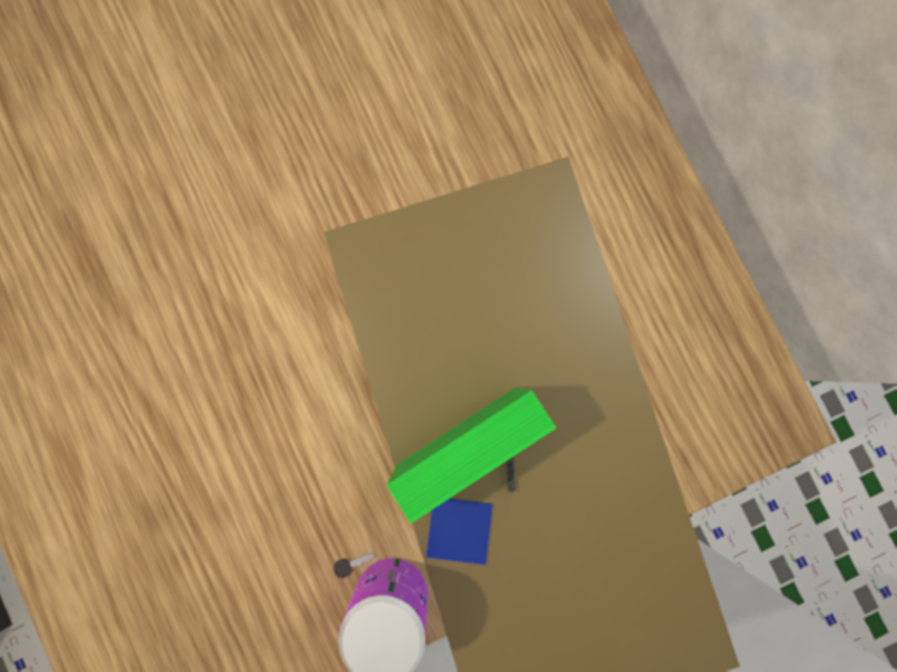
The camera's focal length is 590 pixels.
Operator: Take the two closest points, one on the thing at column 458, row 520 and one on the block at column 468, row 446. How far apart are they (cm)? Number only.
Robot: 1.0
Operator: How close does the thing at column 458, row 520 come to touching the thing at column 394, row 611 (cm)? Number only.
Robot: 1.4
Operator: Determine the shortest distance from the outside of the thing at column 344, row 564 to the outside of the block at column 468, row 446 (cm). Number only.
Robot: 7.3
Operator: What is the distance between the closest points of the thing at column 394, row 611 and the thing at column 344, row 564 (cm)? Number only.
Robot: 0.5
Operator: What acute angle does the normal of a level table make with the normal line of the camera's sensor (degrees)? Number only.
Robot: 3
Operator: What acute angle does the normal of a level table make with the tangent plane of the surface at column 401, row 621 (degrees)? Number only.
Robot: 90
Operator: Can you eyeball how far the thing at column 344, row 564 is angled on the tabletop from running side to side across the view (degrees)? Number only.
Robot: 23
